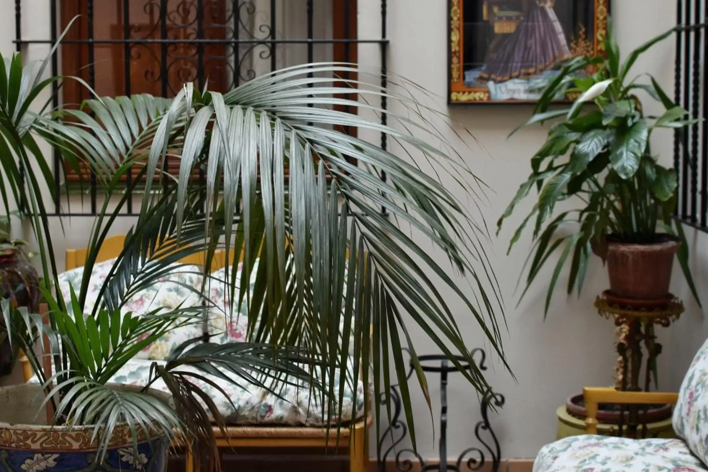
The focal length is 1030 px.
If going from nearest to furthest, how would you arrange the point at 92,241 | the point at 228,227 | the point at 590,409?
the point at 228,227 < the point at 92,241 < the point at 590,409

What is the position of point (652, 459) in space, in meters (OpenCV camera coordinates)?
(0.83, 0.62, 2.88)

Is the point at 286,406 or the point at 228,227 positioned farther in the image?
the point at 286,406

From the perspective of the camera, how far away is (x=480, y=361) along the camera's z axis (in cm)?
411

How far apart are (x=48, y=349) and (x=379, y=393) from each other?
172cm

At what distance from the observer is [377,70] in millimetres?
3950

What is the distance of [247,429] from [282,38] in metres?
1.57

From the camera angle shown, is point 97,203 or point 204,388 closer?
point 204,388

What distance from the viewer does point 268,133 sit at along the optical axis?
200 centimetres

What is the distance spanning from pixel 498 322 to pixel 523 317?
0.10 m

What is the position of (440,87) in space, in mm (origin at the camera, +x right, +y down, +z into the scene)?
(336, -576, 3986)

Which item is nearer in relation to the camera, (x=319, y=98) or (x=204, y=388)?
(x=319, y=98)

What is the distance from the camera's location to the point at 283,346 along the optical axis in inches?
83.9

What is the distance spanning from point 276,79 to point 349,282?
58cm

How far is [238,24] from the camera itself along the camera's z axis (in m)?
4.00

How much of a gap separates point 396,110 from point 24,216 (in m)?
1.47

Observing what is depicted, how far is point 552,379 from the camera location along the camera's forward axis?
409cm

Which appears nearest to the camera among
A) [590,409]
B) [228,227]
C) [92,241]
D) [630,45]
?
[228,227]

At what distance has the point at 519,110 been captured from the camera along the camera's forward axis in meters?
4.00

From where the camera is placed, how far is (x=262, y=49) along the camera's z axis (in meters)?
4.06

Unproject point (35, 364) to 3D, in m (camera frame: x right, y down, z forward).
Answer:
(-0.70, 0.28, 2.28)

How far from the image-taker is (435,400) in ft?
13.5

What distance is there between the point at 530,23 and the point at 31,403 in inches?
94.5
